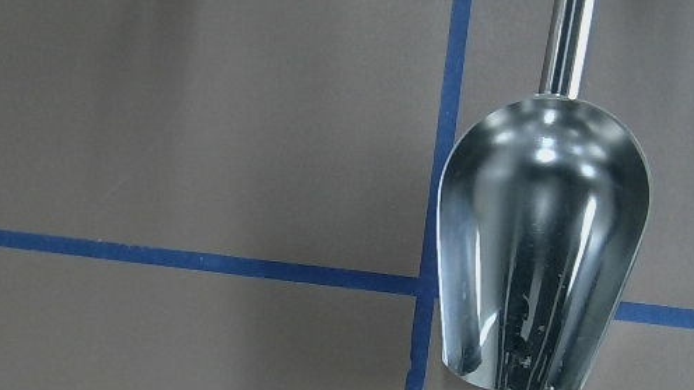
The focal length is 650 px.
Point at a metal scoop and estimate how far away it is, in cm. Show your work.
Pixel: (546, 182)
Endpoints: (444, 169), (647, 169)
Size in pixels = 647 - 444 = 203 px
Actual size ≈ 9.2 cm
Depth = focal length * actual size / size in pixels = 650 * 9.2 / 203 = 29.5 cm
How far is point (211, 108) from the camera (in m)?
0.36
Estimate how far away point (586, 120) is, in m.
0.29
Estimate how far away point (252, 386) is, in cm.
35.6
